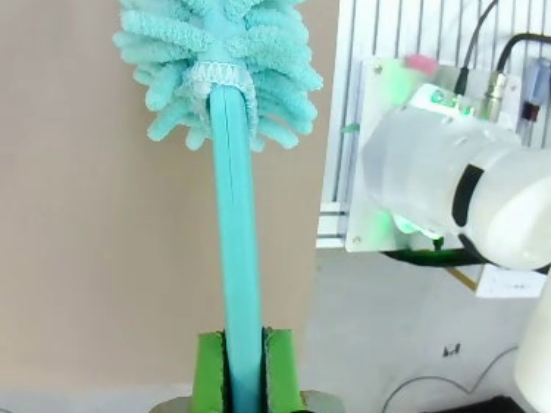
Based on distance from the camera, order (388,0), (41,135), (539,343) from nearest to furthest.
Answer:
1. (539,343)
2. (41,135)
3. (388,0)

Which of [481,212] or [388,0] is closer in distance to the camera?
[481,212]

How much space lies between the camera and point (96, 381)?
0.475 meters

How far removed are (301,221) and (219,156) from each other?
1.156ft

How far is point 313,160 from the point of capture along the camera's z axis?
471mm

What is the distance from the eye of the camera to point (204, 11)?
0.132 meters

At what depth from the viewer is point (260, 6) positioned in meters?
0.142

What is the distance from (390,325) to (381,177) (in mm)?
1147

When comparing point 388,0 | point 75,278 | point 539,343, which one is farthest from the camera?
point 388,0

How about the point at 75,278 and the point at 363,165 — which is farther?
the point at 363,165

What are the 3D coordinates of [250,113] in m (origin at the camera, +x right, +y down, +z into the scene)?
(-0.006, -0.025, 0.142)

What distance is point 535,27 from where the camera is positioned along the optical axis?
65.3 cm

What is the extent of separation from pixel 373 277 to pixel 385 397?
0.485 meters

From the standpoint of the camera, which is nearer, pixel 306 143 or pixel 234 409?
pixel 234 409

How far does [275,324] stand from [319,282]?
3.398 feet

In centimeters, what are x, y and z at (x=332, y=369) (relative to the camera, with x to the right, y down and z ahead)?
(18.9, 51.6, 164.4)

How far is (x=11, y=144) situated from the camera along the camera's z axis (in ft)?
1.277

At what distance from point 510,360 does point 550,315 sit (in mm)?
1790

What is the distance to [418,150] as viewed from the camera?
21.80 inches

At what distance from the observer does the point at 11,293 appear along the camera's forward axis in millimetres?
425

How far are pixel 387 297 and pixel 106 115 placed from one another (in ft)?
4.445

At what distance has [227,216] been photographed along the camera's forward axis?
135 mm

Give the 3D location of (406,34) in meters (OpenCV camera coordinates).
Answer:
(0.159, -0.204, 0.605)
